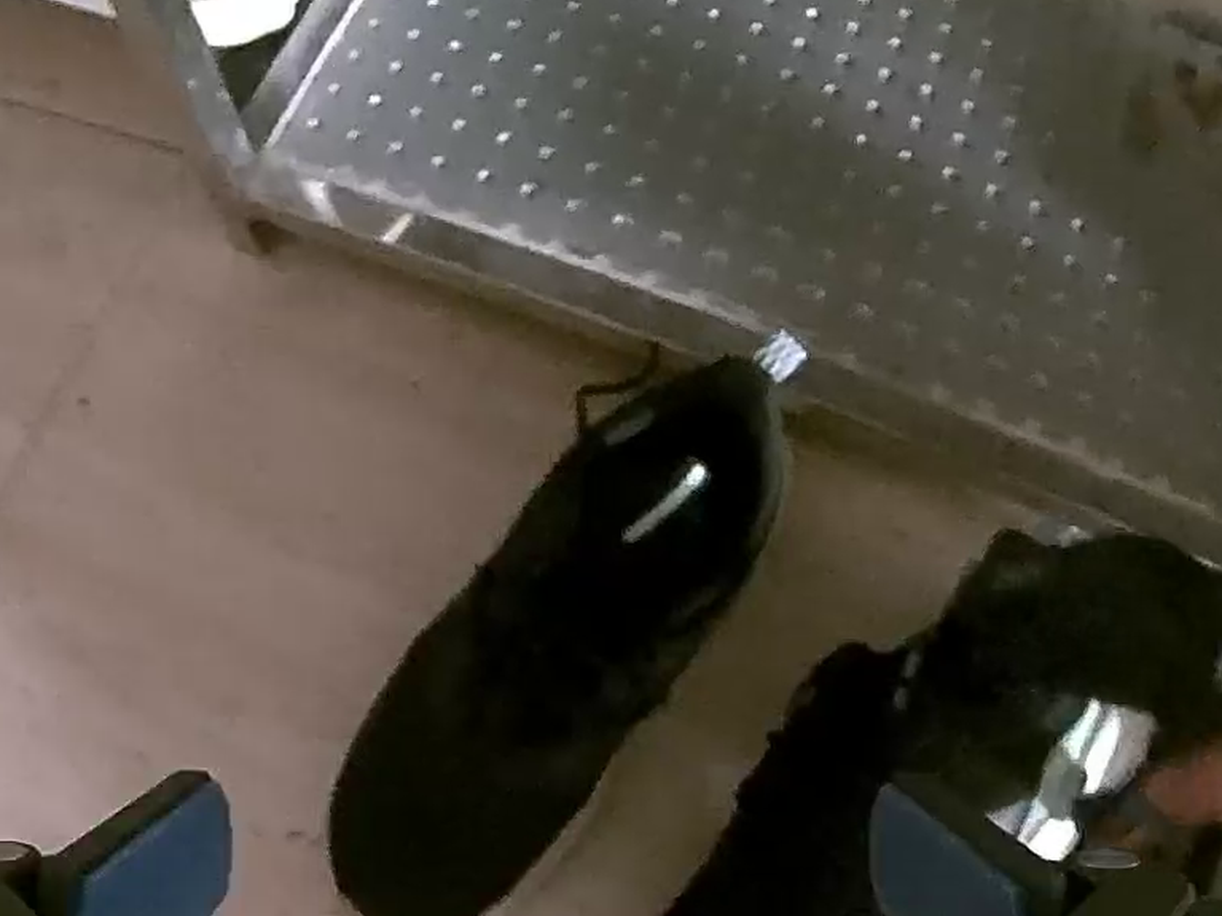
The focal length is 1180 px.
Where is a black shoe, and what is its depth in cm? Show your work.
Location: (504, 716)
Edges: (483, 567), (668, 691)
Size in the image = sqrt((668 - 483)**2 + (691 - 567)**2) = 223 px
Real size ~ 7.6 cm
Distance from the camera = focal length * real size / size in the image = 1180 * 7.6 / 223 = 40.2 cm
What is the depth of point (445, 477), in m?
0.490
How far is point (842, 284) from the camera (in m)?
0.461
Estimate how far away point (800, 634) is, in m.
0.470
